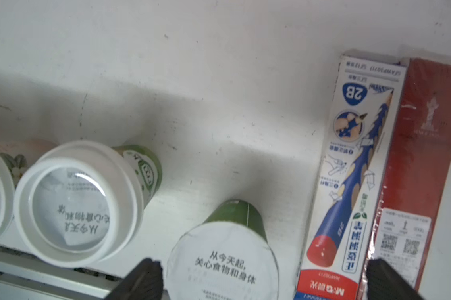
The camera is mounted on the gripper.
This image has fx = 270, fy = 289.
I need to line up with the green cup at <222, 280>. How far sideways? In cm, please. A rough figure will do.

2 cm to the left, roughly.

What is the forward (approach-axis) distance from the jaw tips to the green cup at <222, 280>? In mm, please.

Around 36 mm forward.

